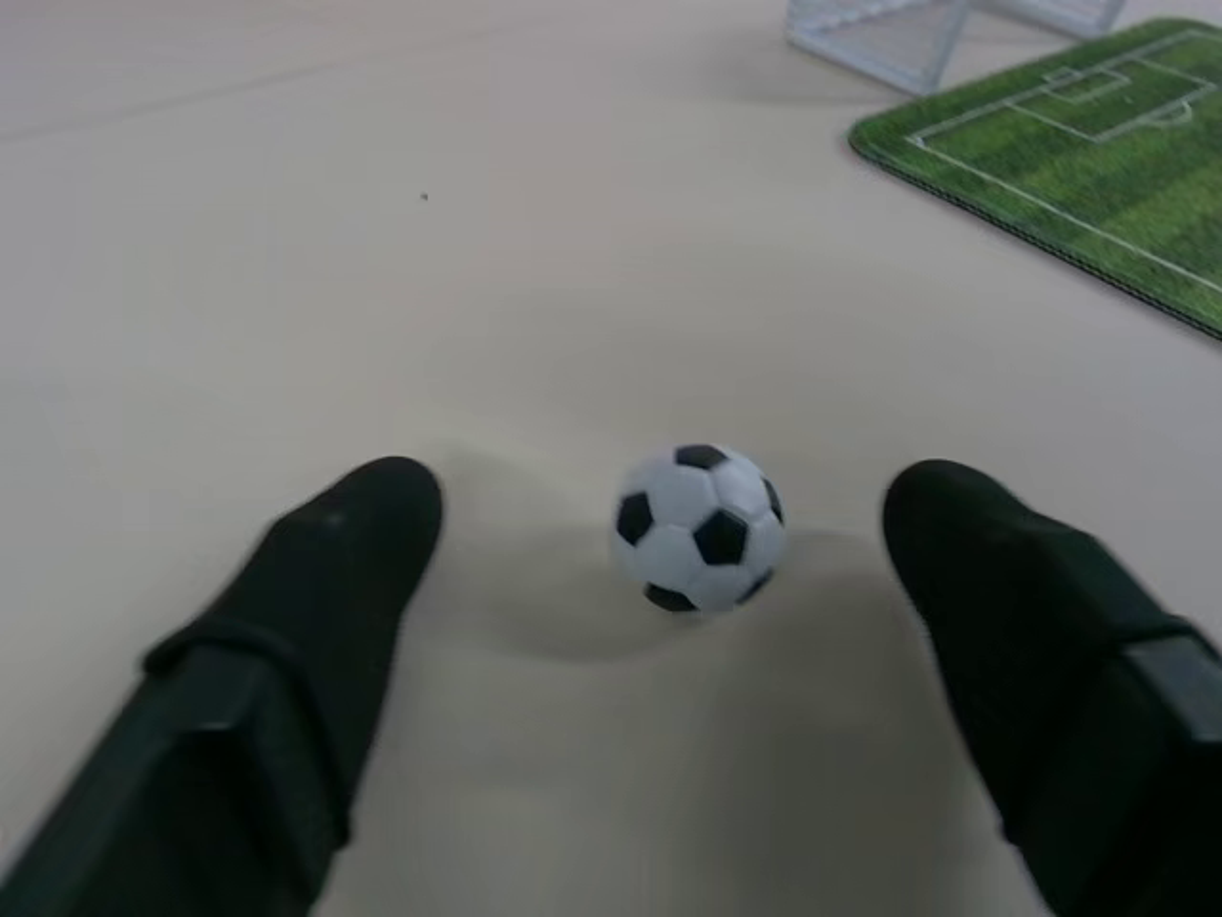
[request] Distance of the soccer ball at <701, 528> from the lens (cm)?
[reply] 9 centimeters
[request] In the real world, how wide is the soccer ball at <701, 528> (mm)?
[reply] 20 millimeters
